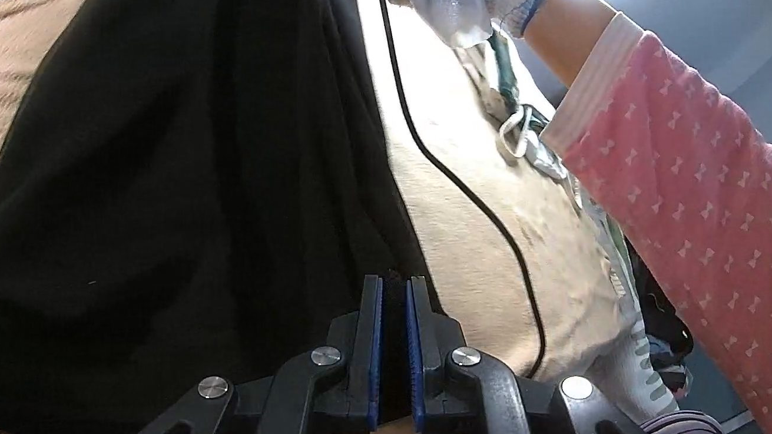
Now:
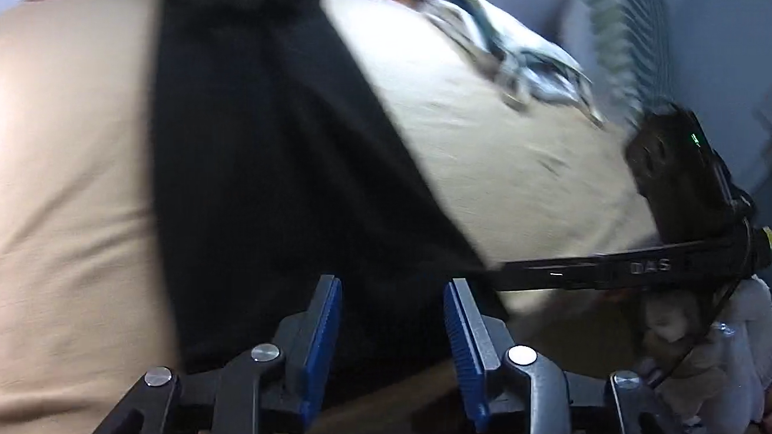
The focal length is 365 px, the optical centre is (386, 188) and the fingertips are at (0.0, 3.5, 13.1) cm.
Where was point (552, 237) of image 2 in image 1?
[513, 316]
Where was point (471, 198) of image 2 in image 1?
[443, 240]
